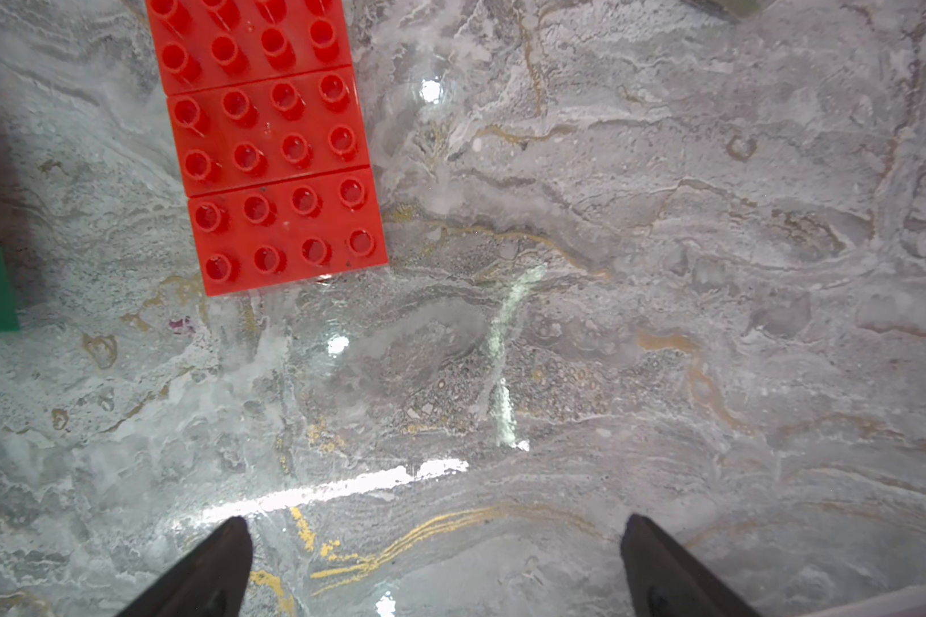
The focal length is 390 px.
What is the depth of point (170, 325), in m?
0.170
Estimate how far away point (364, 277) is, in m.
0.174
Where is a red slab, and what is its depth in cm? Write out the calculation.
Location: (301, 229)
Opposite edges: (197, 248), (379, 214)
Span in the image = √((379 − 197)² + (248 − 214)²) = 185 px
Physical span ≈ 6.3 cm
Depth = focal length × physical span ÷ span in the image = 390 × 6.3 ÷ 185 = 13.3 cm
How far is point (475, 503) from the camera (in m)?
0.182
